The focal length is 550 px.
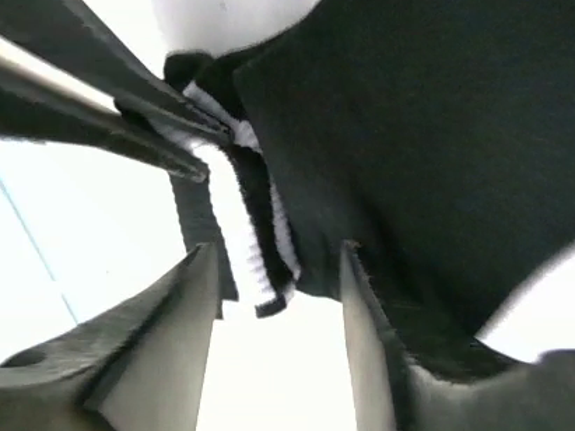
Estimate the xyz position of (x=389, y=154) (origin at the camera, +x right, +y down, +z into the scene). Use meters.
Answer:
(0.025, -0.015, 0.132)

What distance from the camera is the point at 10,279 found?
422 millimetres

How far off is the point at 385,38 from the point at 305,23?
2.3 cm

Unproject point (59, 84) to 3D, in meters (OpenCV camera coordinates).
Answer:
(-0.048, -0.028, 0.115)

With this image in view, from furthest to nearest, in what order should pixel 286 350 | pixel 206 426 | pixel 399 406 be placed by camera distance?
pixel 206 426 → pixel 286 350 → pixel 399 406

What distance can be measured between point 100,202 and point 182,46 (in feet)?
0.389

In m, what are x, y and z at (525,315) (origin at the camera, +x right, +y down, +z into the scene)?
(0.060, 0.025, 0.139)

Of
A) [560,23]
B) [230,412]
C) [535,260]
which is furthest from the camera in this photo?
[230,412]

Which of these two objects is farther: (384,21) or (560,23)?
(384,21)

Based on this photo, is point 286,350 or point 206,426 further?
point 206,426

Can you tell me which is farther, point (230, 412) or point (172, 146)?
point (230, 412)

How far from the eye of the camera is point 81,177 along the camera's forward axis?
269 mm

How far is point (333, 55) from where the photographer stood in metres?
0.130

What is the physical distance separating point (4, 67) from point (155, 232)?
0.146 meters

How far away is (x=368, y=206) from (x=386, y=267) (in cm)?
1.7

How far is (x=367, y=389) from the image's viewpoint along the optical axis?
0.321 ft

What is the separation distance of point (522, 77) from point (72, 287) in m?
0.311

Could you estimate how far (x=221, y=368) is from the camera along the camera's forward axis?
266 mm

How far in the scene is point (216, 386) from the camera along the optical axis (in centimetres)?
27.9

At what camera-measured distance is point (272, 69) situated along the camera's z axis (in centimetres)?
14.2

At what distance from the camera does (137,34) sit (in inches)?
7.44

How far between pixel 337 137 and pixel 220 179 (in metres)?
0.036

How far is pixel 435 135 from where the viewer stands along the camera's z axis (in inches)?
4.79
